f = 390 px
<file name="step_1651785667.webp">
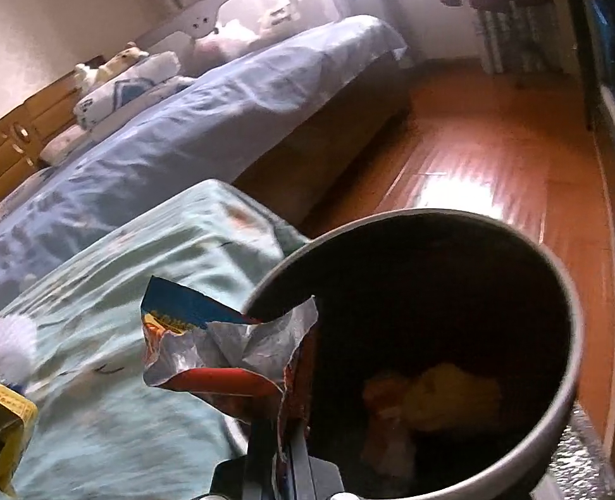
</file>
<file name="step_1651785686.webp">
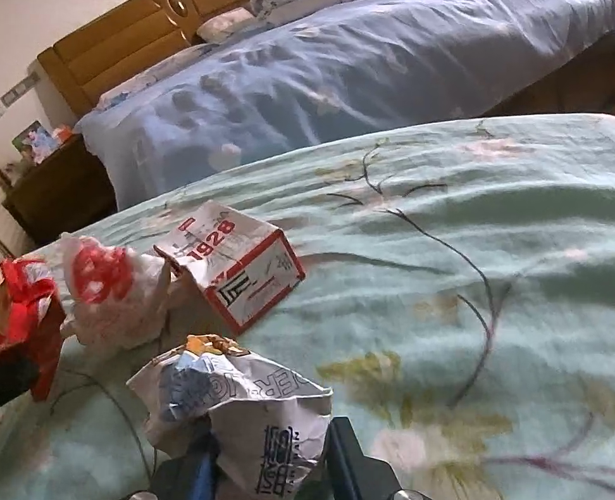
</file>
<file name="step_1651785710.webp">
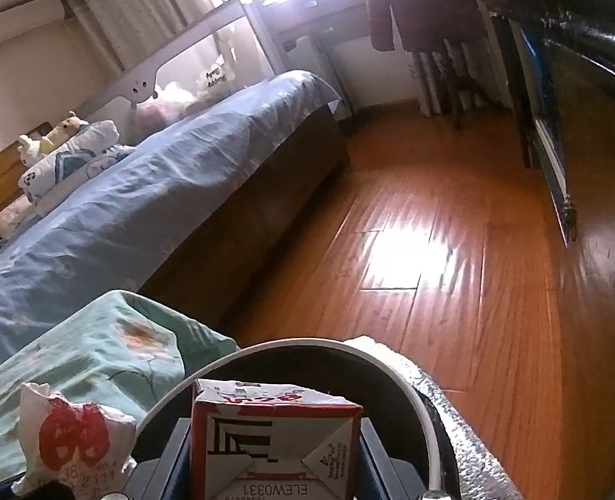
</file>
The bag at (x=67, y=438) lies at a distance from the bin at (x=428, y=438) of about 6.2 inches.
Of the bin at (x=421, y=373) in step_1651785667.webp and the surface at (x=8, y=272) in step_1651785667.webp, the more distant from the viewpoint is the surface at (x=8, y=272) in step_1651785667.webp.
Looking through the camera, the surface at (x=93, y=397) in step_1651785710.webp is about 9.8 inches away.
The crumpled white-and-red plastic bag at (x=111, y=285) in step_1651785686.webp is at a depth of 7.2 inches.
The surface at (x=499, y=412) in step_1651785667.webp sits 10.0 inches from the camera.
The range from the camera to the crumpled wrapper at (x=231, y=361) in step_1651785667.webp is 4.0 inches.
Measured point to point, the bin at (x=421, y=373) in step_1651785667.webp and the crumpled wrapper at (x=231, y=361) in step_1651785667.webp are 9.1 inches apart.
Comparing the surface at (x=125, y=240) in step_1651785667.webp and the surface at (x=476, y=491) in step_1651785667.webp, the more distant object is the surface at (x=125, y=240) in step_1651785667.webp.
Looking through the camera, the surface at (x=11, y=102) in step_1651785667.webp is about 77.6 inches away.
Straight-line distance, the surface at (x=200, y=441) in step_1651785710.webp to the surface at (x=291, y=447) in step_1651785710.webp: 0.9 inches.
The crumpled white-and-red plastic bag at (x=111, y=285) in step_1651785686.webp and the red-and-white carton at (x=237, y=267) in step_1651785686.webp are 2.7 inches apart.
